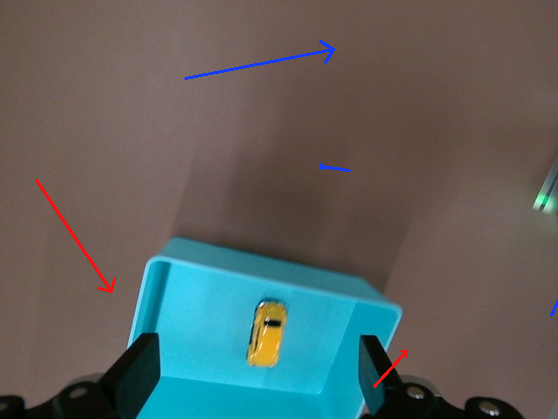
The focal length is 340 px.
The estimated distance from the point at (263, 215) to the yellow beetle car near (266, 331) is 6 in.
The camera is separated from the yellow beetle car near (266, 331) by 19 in.
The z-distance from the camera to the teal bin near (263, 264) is 17 in.
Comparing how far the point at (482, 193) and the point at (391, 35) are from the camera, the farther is the point at (482, 193).
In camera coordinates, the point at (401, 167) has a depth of 19 in.
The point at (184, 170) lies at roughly 17 in from the camera.
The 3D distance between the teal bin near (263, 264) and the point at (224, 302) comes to 4 in.
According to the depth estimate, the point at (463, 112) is 18 in from the camera.
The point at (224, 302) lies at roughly 19 in from the camera.
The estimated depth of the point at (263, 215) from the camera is 18 in.
